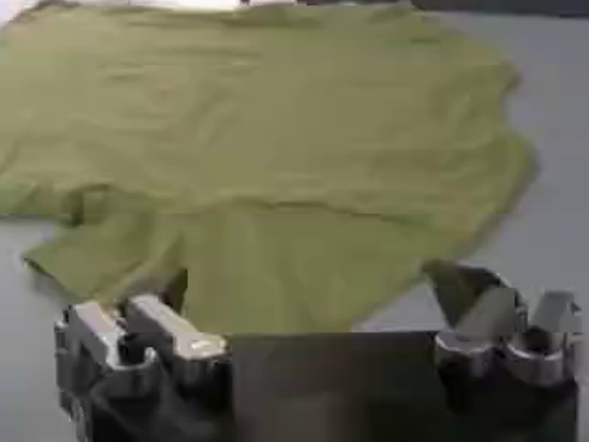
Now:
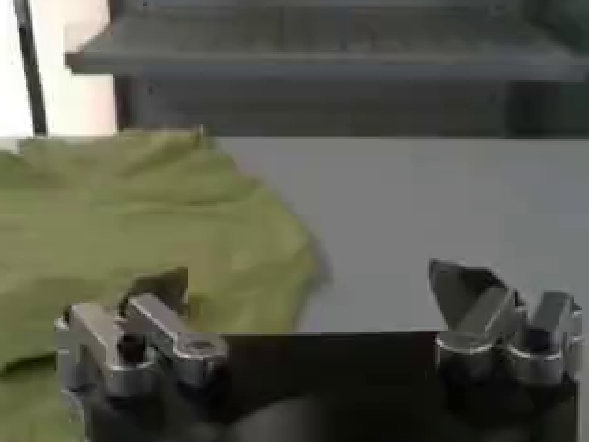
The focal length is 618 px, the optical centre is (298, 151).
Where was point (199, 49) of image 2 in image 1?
out of view
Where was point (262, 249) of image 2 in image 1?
[467, 71]
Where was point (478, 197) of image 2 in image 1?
out of view
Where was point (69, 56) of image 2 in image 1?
out of view
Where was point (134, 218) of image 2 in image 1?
[371, 51]
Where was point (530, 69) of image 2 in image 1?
out of view
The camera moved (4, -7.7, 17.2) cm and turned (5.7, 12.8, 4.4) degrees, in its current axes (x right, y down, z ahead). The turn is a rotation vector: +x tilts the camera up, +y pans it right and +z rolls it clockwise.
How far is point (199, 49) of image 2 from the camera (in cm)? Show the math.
Match in image 1: out of view, so can't triangulate
Depth ≈ 106.2 cm
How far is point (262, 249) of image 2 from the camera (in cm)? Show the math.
Match in image 1: (467, 71)
Lens distortion: small
With the camera's turn undone = (467, 71) rotated by (-5.7, -12.8, -4.4) degrees = (320, 128)
Parallax in y = 128 - 249 = -121 px
Pixels from centre = 128 - 151 = -23 px
Depth = (focal length × move down - pixels from centre × move ahead) / parallax = (618 × (-7.7) - (-23) × 17.2) / (-121) = (-4758.6 - (-395.6)) / (-121) = -4363 / (-121) = 36.1 cm
